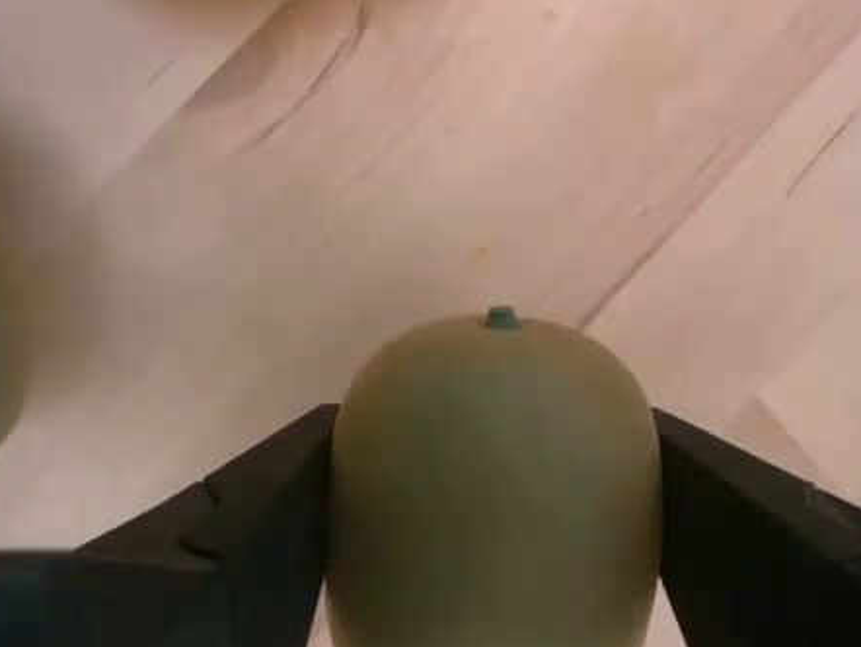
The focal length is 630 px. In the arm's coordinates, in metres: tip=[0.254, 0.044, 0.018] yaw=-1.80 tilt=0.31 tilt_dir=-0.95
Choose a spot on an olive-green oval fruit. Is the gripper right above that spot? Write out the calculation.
Olive-green oval fruit: at (493, 560)
Spot straight below the gripper: (499, 428)
Gap right in the image ≈ -0.011 m
Gap up in the image ≈ -0.007 m
Image right, in the arm's axes = (cos(yaw), sin(yaw)) = (cos(-1.80), sin(-1.80)) = (-0.227, -0.974)
Image up, in the arm's axes = (-sin(yaw), cos(yaw)) = (0.974, -0.227)
Move = gap right × image right + gap up × image up = -0.011 × (-0.227, -0.974) + (-0.007) × (0.974, -0.227) = (-0.004, 0.012) m
Target = tip + move = (0.254, 0.044) + (-0.004, 0.012) = (0.250, 0.056) m
Distance to move = √((-0.004)² + 0.012²) = 0.013 m
Lined up (within 0.02 m)? 0.013 < 0.02, so yes
